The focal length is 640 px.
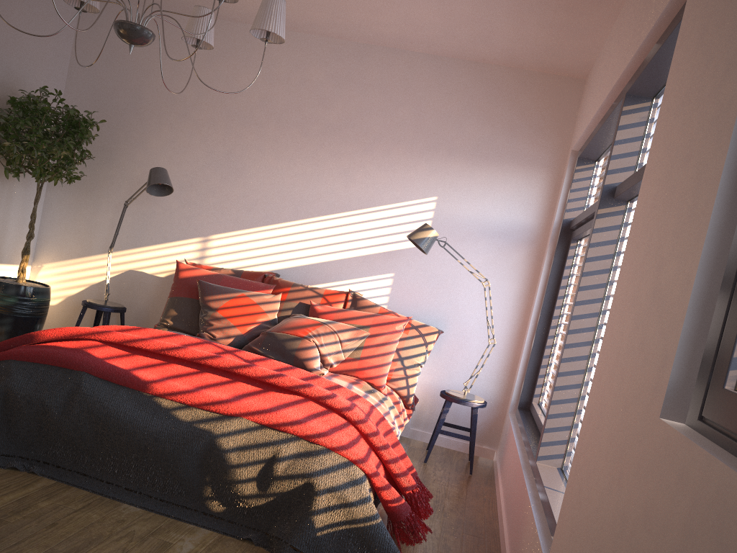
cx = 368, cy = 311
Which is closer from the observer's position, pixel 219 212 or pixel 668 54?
pixel 668 54

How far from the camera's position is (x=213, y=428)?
279 cm

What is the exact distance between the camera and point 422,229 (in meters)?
4.33

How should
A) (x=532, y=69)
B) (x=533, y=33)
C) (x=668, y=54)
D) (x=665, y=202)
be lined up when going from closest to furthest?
1. (x=665, y=202)
2. (x=668, y=54)
3. (x=533, y=33)
4. (x=532, y=69)

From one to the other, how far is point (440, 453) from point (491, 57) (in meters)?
2.93

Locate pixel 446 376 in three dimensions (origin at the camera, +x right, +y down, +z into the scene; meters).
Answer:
(0.60, 0.50, 4.91)

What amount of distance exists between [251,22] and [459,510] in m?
3.97

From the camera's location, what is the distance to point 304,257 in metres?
5.07

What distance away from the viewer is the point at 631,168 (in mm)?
3012

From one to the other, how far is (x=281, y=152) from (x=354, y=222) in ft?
2.69

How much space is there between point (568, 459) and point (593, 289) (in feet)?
2.68

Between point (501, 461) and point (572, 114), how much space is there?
8.41 feet

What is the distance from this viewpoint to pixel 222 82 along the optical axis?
5.15 metres

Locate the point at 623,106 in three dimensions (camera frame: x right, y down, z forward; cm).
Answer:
(121, -97, 301)

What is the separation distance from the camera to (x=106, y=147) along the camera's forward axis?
534 centimetres

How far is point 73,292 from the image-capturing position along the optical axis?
5429mm

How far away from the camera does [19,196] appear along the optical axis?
16.9 feet

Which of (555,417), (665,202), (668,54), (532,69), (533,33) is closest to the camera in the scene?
(665,202)

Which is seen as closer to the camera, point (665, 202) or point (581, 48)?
point (665, 202)

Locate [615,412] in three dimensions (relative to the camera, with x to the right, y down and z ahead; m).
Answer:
(0.64, 0.26, 1.65)

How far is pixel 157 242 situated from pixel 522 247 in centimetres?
294

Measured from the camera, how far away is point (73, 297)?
5431 mm
